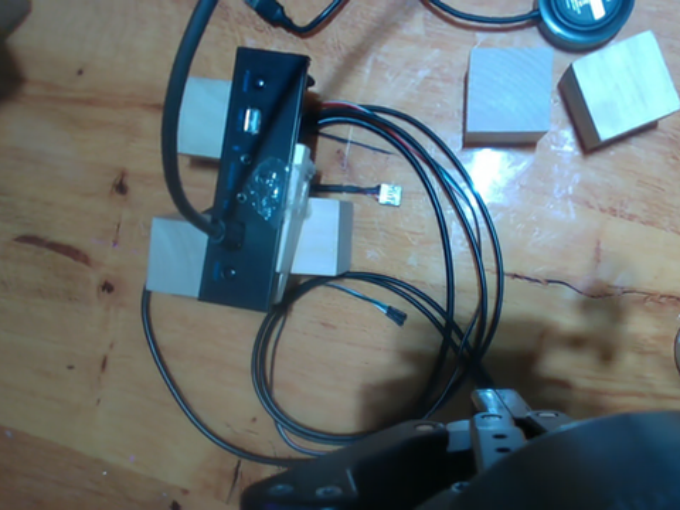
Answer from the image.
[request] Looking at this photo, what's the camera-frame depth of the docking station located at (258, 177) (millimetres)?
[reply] around 370 millimetres
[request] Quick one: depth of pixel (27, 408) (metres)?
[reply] around 0.495 metres
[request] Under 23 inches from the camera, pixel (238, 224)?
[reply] yes
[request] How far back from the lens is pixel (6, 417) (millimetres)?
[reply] around 498 millimetres
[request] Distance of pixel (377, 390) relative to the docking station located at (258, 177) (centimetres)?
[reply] around 17.3 centimetres
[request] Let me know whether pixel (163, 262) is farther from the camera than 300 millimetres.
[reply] yes
